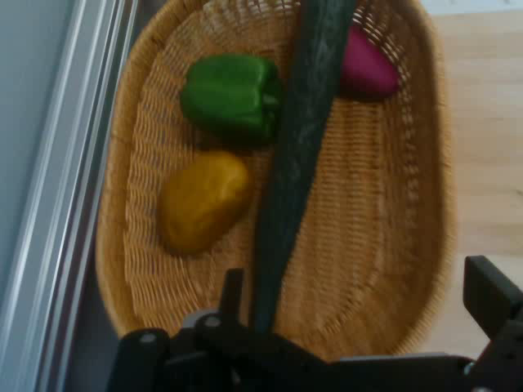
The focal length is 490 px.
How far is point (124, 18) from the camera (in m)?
0.630
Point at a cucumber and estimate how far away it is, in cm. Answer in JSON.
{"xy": [325, 18], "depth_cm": 35.4}
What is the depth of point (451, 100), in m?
0.415
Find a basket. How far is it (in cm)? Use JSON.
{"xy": [368, 275], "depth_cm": 38.7}
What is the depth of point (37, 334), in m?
0.499
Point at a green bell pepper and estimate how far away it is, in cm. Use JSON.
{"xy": [231, 97], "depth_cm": 38.9}
